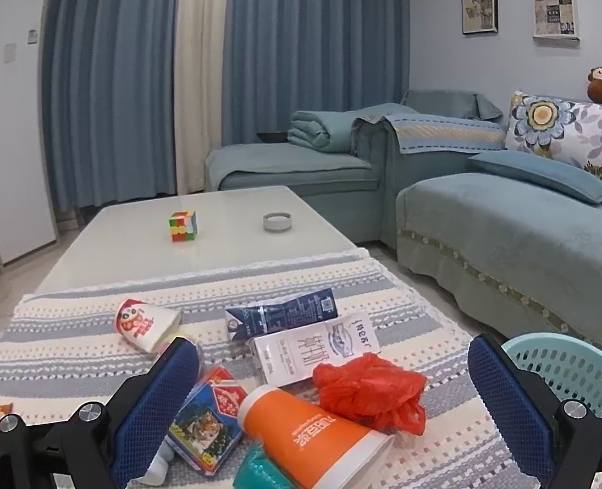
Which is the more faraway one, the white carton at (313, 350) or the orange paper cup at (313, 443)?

Between the white carton at (313, 350) and the orange paper cup at (313, 443), the greater distance from the camera belongs to the white carton.

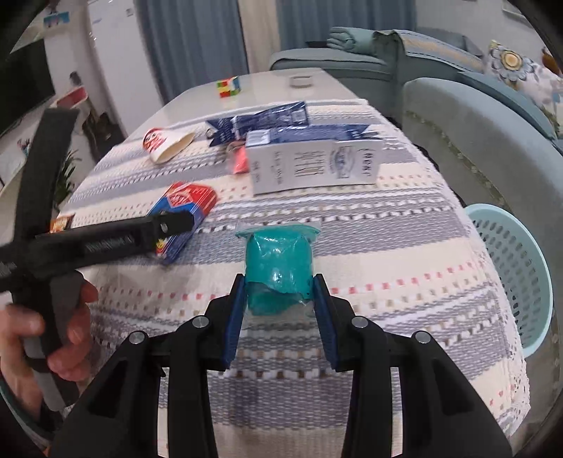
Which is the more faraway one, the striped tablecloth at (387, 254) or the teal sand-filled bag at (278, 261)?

Between the striped tablecloth at (387, 254) and the teal sand-filled bag at (278, 261), the greater distance from the camera belongs to the striped tablecloth.

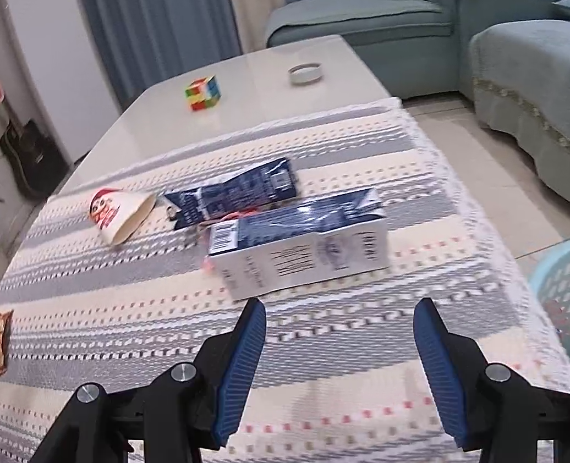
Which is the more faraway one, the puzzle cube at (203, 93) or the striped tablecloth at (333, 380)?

Between the puzzle cube at (203, 93) and the striped tablecloth at (333, 380), the greater distance from the camera belongs to the puzzle cube.

